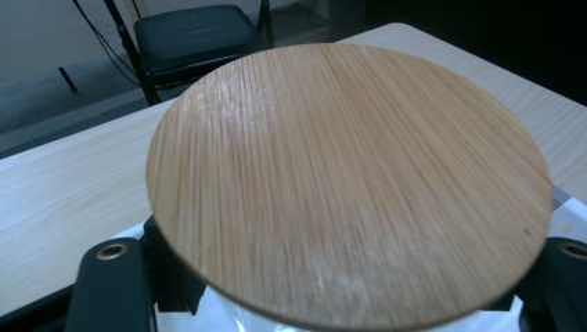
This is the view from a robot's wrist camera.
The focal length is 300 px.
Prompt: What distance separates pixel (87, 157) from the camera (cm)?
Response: approximately 32.1 cm

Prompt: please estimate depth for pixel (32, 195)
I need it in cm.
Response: approximately 28.7 cm

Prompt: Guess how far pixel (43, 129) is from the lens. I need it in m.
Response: approximately 1.339 m

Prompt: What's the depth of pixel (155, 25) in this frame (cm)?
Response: approximately 104.8 cm

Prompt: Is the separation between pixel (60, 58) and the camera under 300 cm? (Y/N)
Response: Y

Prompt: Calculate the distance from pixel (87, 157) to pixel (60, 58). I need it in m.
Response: approximately 1.238 m

